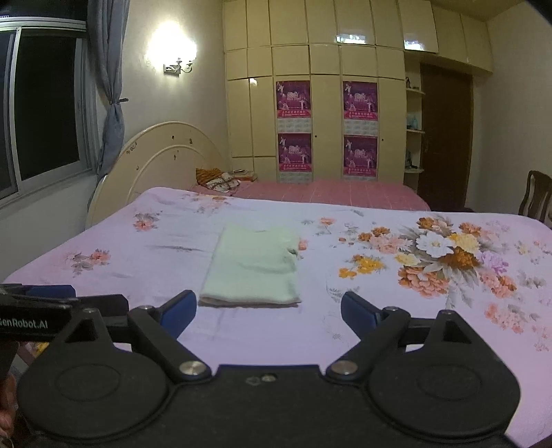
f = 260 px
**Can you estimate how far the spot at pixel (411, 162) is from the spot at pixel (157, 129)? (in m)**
3.01 metres

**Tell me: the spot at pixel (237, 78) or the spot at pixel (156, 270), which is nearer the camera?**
The spot at pixel (156, 270)

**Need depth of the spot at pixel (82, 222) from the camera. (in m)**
1.19 metres

